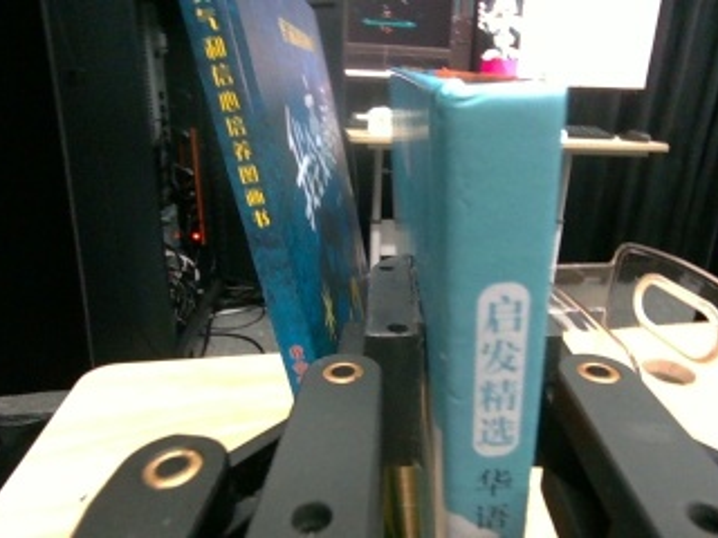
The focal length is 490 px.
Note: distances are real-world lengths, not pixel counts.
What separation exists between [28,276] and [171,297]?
1.204ft

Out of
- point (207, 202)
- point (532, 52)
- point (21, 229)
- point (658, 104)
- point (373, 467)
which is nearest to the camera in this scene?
point (373, 467)

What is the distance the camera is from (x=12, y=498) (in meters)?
0.32

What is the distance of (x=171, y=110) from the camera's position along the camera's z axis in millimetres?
1764

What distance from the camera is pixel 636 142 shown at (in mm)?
1460

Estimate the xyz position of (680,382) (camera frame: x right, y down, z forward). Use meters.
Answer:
(0.214, 0.076, 0.307)

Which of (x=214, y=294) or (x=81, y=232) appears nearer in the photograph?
(x=81, y=232)

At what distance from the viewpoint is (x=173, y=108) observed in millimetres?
1763

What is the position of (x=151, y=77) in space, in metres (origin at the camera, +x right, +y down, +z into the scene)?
(-0.712, -0.661, 1.717)

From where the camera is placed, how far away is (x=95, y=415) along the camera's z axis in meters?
0.40

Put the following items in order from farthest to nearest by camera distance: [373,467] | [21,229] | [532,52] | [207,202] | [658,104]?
1. [658,104]
2. [207,202]
3. [532,52]
4. [21,229]
5. [373,467]

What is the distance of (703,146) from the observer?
2.19 m

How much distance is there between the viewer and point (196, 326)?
171.7cm

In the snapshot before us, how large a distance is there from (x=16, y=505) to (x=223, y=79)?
341 millimetres

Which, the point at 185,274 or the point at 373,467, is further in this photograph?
the point at 185,274

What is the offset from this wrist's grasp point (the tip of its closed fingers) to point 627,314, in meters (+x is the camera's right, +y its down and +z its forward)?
(0.185, 0.028, 0.243)

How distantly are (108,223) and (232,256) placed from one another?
2.266 feet

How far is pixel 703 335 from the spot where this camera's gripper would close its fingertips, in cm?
27.2

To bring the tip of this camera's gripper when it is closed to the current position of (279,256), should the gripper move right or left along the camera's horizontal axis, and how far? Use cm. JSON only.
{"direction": "left", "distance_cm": 3.6}

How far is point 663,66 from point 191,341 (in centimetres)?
225.6

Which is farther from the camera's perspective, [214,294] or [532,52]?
[214,294]

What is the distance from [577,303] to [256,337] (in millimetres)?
1572

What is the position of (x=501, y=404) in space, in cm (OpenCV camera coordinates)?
(1.9, 1.8, 6.3)

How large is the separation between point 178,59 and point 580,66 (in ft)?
4.61

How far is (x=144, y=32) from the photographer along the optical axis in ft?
5.47

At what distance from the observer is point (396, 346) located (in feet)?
0.26

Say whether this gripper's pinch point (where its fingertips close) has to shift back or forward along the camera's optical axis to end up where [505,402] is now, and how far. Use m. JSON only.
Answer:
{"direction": "back", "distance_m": 0.049}
